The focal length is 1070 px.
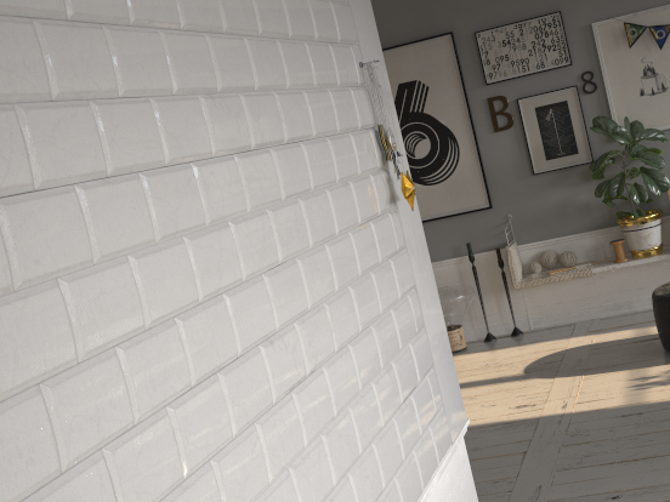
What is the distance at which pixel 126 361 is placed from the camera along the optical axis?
1.60m

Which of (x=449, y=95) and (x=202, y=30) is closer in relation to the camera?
(x=202, y=30)

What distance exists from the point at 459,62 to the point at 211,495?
19.0 feet

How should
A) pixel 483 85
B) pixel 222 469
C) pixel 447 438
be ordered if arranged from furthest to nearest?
pixel 483 85 → pixel 447 438 → pixel 222 469

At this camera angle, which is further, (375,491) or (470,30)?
(470,30)

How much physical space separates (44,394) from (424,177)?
20.1ft

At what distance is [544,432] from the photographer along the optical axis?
5036mm

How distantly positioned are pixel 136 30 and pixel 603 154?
527 cm

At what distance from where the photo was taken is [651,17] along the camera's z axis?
22.3 feet

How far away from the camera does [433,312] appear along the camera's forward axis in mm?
3262

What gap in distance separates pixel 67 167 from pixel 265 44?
2.98ft

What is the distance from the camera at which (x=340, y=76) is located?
9.27 feet

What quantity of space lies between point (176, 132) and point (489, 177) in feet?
18.4

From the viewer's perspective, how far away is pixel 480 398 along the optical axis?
5937 mm

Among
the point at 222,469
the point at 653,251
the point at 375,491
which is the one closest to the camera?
the point at 222,469

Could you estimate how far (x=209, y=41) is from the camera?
2.09m

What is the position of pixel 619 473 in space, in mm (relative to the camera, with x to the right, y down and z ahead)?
(1141, 893, 4265)

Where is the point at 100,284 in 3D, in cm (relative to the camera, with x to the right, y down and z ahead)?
(-33, 5, 157)

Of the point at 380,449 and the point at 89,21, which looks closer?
the point at 89,21

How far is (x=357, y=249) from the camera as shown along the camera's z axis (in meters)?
2.68

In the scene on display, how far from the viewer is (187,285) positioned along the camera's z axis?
5.94ft

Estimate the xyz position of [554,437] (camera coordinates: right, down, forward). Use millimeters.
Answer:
(1013, 861, 4933)

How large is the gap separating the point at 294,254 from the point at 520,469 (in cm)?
266
